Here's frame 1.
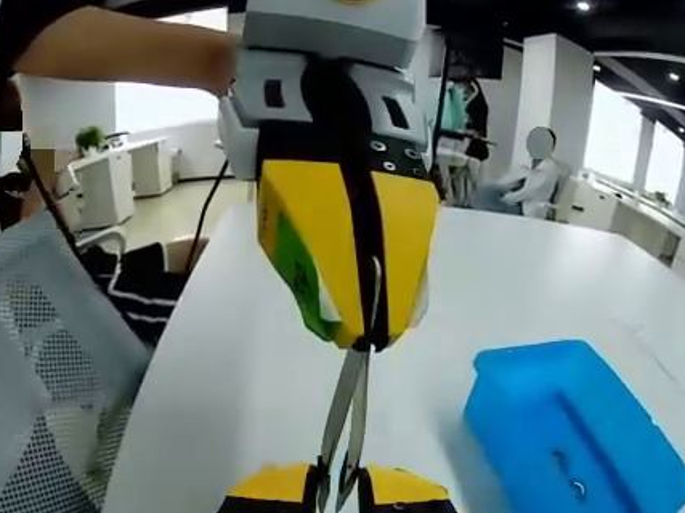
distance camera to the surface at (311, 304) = 8.5 cm
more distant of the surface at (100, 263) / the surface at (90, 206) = the surface at (90, 206)
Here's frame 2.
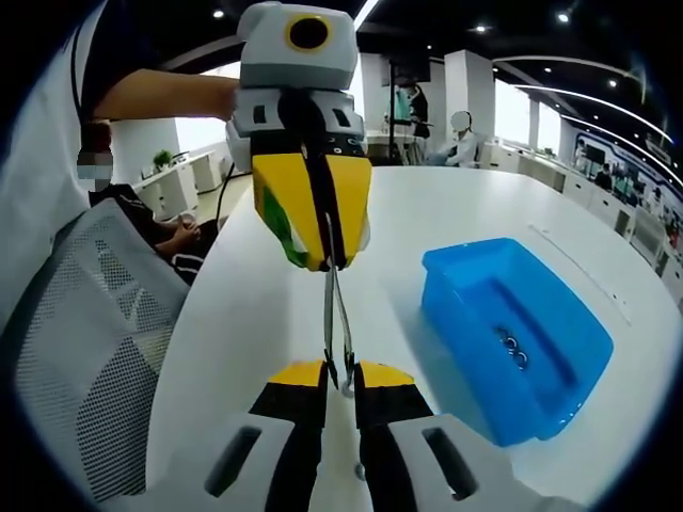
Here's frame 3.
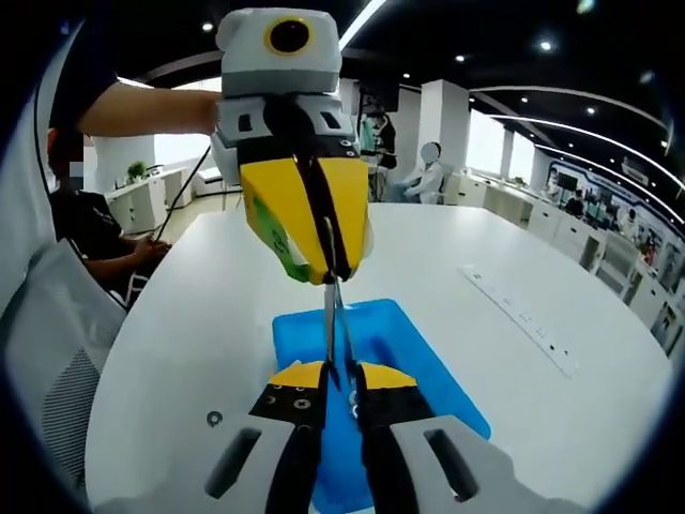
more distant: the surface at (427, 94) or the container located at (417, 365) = the surface at (427, 94)
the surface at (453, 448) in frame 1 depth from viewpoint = 19.3 cm
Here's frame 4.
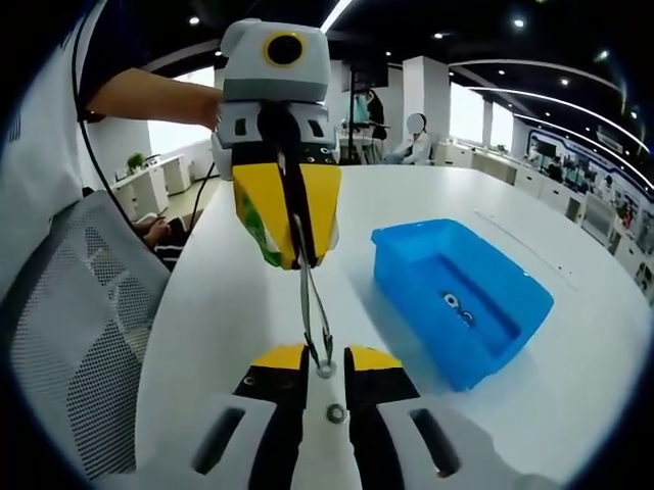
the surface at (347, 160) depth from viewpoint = 206.2 cm
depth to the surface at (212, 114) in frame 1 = 390.0 cm
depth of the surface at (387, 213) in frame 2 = 36.9 cm
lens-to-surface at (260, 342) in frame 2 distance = 17.3 cm
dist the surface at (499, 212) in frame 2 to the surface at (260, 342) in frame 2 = 47.5 cm
